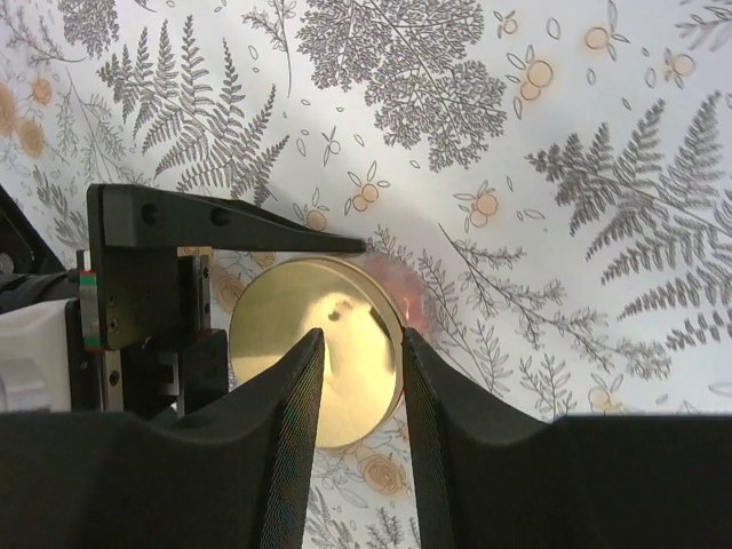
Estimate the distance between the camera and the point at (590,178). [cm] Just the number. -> 19.3
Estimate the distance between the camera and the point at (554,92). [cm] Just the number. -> 19.1
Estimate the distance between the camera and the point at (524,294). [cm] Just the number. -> 21.5
